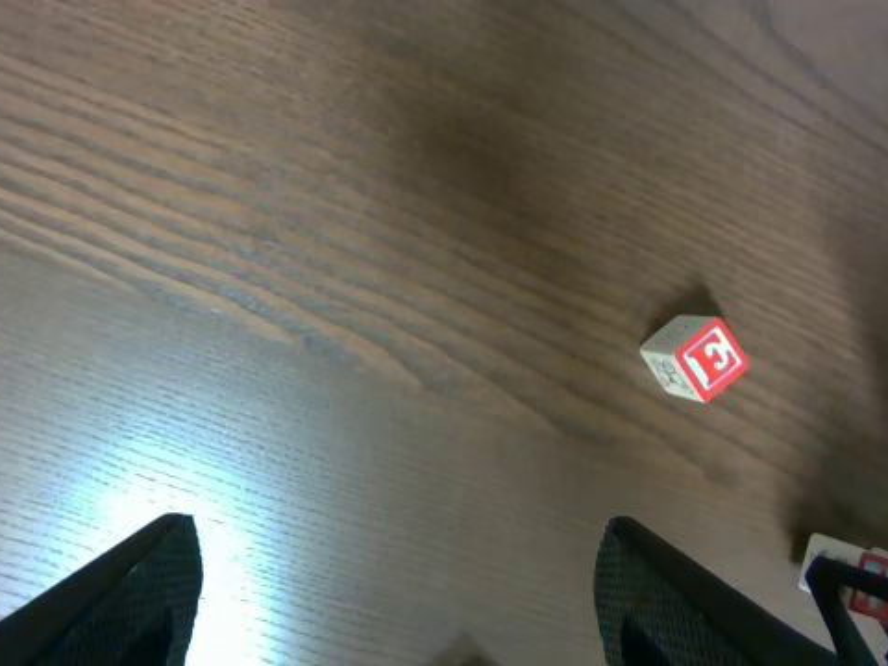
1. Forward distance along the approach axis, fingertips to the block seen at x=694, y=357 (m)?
0.175 metres
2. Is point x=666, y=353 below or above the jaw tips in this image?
above
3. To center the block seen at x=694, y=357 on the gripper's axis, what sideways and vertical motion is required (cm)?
right: 14.1 centimetres, down: 6.1 centimetres
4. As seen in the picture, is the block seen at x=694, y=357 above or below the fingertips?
above
